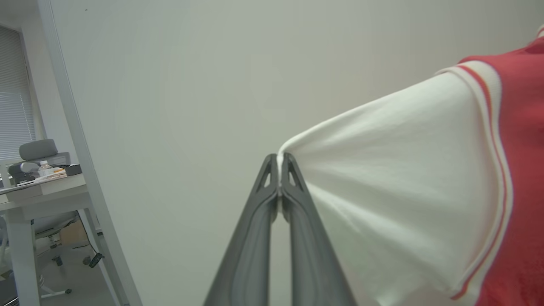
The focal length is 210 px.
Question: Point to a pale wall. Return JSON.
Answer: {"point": [178, 85]}

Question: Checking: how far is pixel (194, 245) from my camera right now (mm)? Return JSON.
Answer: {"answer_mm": 409}

